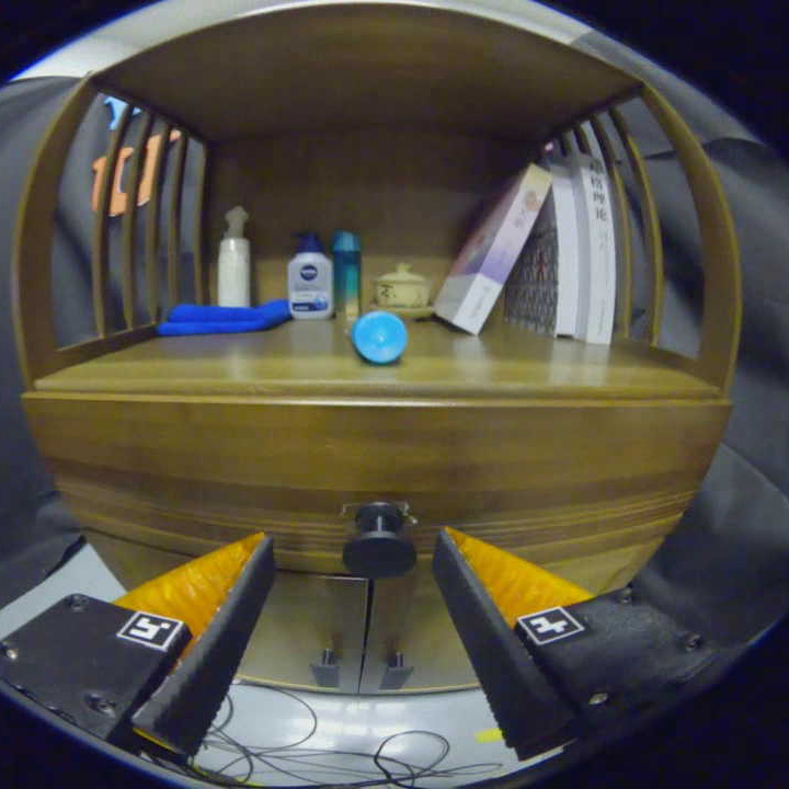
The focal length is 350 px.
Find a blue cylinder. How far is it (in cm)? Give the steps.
Position in the image: (380, 334)
Opposite edges: (351, 338), (407, 338)
Apparent size = 407 - 351 = 56 px
Real size ≈ 3.2 cm
Depth = focal length · real size / apparent size = 350 · 3.2 / 56 = 20.0 cm
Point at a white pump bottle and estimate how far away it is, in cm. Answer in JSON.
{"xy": [233, 262], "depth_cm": 43.2}
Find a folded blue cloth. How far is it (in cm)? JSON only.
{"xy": [223, 317], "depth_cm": 37.0}
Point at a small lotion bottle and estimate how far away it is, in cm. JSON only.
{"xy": [310, 285], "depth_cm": 44.7}
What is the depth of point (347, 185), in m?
0.420
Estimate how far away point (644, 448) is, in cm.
15.8
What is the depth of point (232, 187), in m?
0.427
